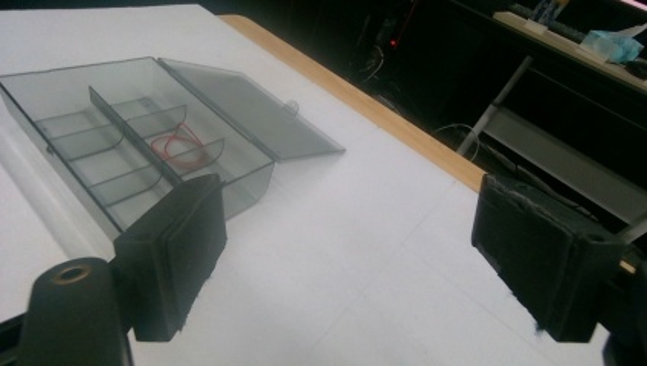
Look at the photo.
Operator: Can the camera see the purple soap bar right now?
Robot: Nope.
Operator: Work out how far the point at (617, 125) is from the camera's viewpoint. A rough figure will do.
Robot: Approx. 131 cm.
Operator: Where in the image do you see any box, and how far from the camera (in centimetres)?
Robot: (139, 145), 28 cm
